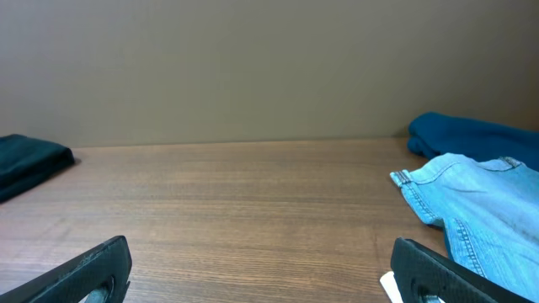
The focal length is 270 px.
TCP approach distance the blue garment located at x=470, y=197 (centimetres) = 23.3
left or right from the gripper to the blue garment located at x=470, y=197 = right
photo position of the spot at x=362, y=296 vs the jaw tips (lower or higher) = lower
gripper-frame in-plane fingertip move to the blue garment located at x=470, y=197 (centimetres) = 27.0 to the right, 13.5 down
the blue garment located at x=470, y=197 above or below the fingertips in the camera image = above
